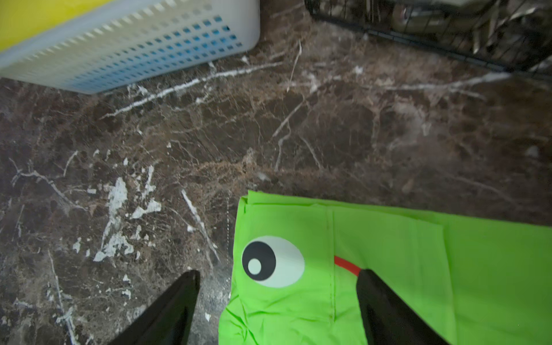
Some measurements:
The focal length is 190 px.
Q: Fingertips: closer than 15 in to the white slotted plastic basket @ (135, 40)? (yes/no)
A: yes
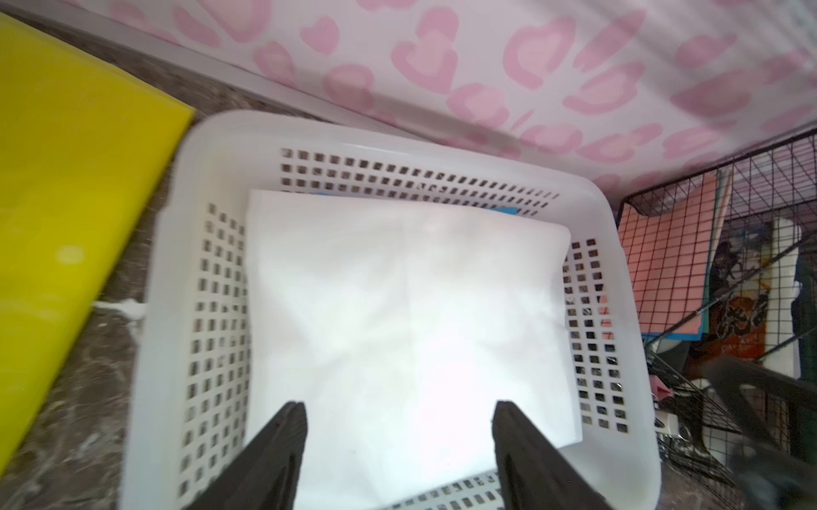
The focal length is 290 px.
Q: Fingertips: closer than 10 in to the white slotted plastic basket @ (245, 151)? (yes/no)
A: yes
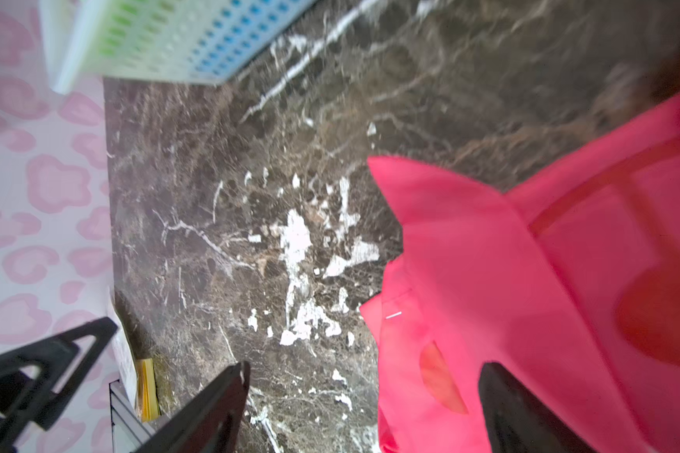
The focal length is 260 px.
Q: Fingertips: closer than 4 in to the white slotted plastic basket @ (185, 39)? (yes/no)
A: no
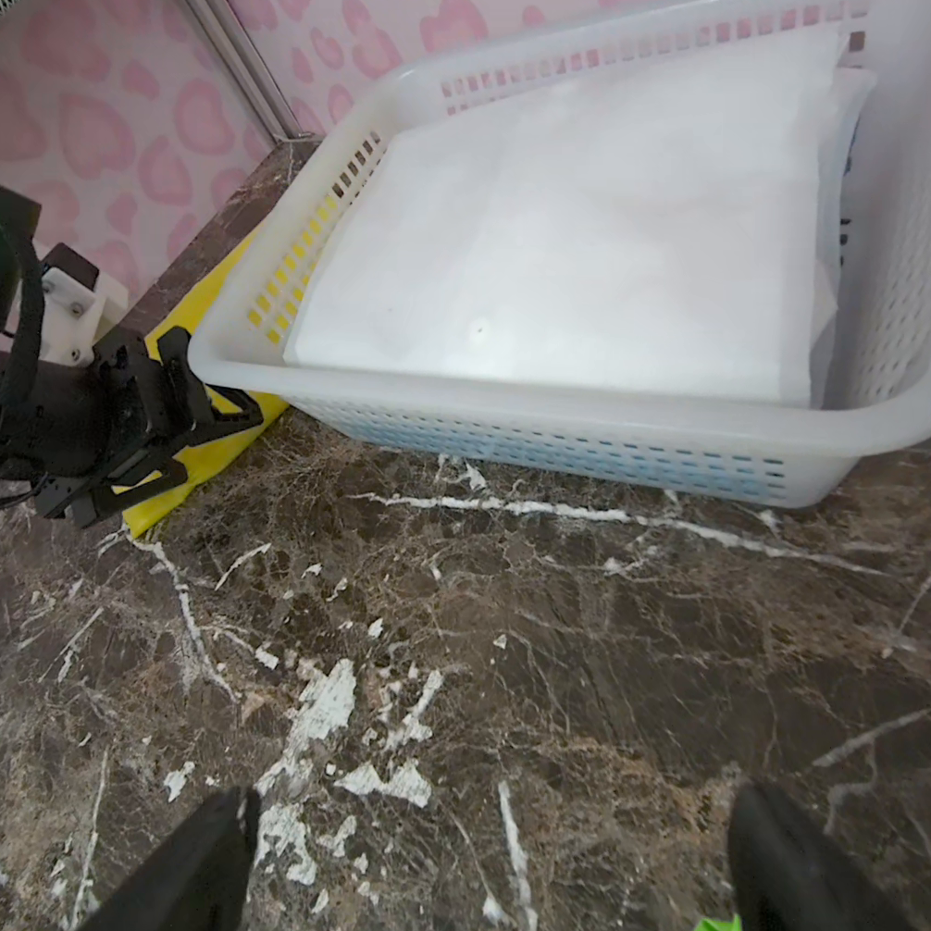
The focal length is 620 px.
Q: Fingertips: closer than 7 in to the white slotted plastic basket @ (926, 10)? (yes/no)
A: no
